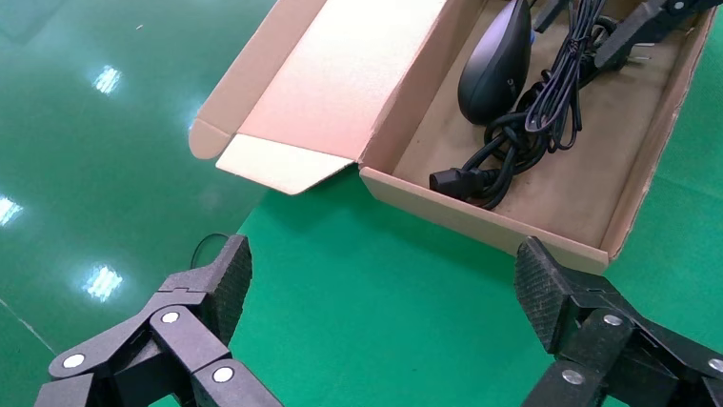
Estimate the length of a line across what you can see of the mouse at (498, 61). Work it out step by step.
Physical span ≈ 4.7 cm
Edge pixels: (475, 48), (526, 77)
Apparent span = √((526 - 475)² + (77 - 48)²) = 59 px
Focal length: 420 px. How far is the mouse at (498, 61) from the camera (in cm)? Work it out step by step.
Depth = focal length · physical span / apparent span = 420 · 4.7 / 59 = 33.5 cm
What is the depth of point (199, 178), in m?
0.414
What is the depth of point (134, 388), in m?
0.098
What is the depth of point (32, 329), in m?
0.405
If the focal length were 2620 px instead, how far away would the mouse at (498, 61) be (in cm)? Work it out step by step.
Depth = focal length · physical span / apparent span = 2620 · 4.7 / 59 = 208.7 cm
